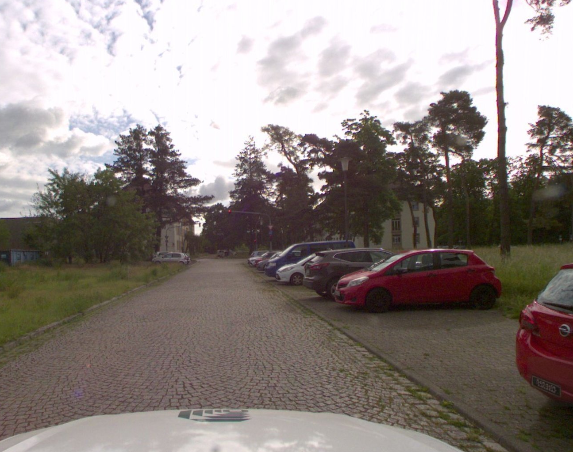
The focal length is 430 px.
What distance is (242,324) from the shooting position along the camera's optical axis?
884 centimetres

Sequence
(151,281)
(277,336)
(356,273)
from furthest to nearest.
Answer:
1. (151,281)
2. (356,273)
3. (277,336)

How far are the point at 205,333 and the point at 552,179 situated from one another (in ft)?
252

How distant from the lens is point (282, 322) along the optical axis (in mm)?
9271

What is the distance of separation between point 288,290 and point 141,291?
627 cm

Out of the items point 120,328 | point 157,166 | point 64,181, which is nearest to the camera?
point 120,328

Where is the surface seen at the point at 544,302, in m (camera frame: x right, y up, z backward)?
(2.28, -0.71, -4.39)

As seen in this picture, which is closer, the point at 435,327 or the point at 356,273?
the point at 435,327

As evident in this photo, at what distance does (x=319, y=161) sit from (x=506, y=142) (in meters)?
21.4

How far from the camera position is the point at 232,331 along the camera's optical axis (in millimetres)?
7966

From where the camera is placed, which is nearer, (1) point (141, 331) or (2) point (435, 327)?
(1) point (141, 331)

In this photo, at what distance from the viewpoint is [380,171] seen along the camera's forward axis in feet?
198

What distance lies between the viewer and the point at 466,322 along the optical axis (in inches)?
366

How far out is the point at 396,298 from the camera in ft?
36.1

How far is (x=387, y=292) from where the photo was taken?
10.9 m

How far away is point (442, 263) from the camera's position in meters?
12.6

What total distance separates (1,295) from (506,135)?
26.9 metres

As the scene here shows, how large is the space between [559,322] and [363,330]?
4637 mm

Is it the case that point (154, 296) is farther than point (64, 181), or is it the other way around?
point (64, 181)

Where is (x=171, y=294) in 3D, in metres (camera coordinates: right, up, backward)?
(-4.34, -2.51, -15.34)

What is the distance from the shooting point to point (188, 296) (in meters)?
14.4

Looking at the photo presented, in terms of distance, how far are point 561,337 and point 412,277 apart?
7.06 meters

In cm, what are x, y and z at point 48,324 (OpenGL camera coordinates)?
(-524, -216, -859)
